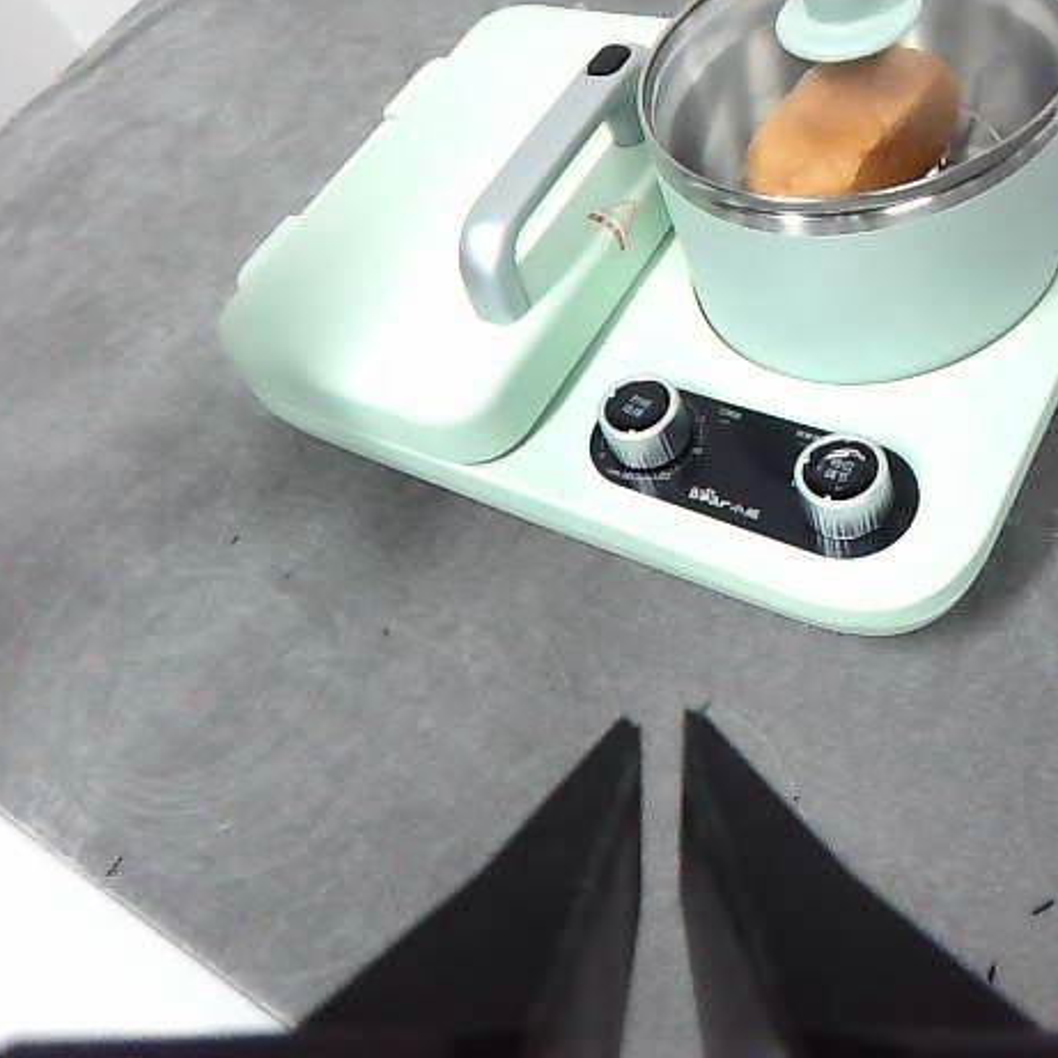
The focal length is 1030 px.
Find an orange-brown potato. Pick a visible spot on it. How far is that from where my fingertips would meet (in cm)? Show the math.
Where the fingertips would meet: pixel (664, 752), depth ≈ 12.3 cm
Orange-brown potato: pixel (864, 122), depth ≈ 36.3 cm
Ahead = object depth - fingertip depth = 36.3 - 12.3 = 24.0 cm
Right of the fingertips ≈ 7.1 cm
Down from the fingertips ≈ -16.3 cm
Total distance = sqrt(ahead^2 + right^2 + down^2) = sqrt(24.0^2 + 7.1^2 + (-16.3)^2) = 29.9 cm
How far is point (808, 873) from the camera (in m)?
0.09
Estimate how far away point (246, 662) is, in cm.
47.1
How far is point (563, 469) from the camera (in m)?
0.41
